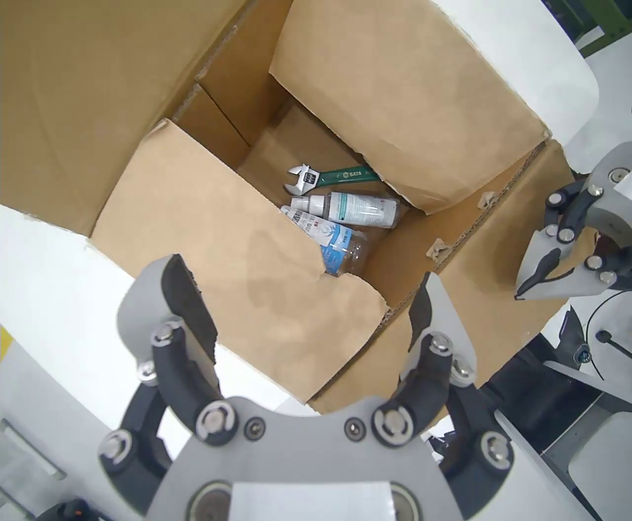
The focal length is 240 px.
<question>How far are the small white spray bottle located at (x=353, y=208) and the green-handled wrench located at (x=340, y=175) from each other? (Unit: centimeters) Number only.</question>
<answer>5.6</answer>
<question>If you measured from the camera, would the green-handled wrench located at (x=340, y=175) or pixel (x=553, y=203) be closer?</question>
<answer>pixel (x=553, y=203)</answer>
<question>The small white spray bottle located at (x=353, y=208) — depth? (Unit: centimeters) Number only.</question>
<answer>30.0</answer>
<question>In terms of distance from the camera, does pixel (x=557, y=129) exceed pixel (x=144, y=61)?</question>
<answer>Yes.</answer>
